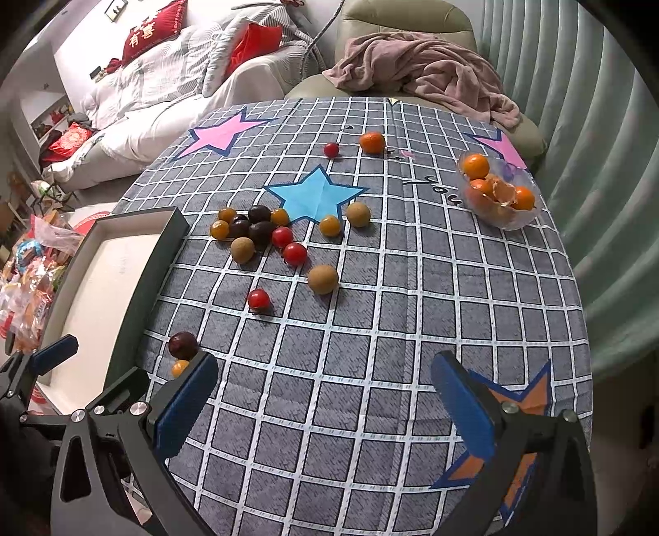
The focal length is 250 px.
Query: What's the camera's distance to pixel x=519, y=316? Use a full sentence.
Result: Relative to the camera, pixel x=519, y=316 sits at a depth of 20 centimetres.
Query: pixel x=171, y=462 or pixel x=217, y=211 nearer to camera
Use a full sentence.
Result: Of pixel x=217, y=211 and pixel x=171, y=462, the one nearer the lens is pixel x=171, y=462.
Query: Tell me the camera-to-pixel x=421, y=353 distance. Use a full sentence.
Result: Pixel x=421, y=353 sits 19 centimetres from the camera.
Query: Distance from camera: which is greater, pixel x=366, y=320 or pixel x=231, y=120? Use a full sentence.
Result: Of pixel x=366, y=320 and pixel x=231, y=120, the one sitting further away is pixel x=231, y=120.
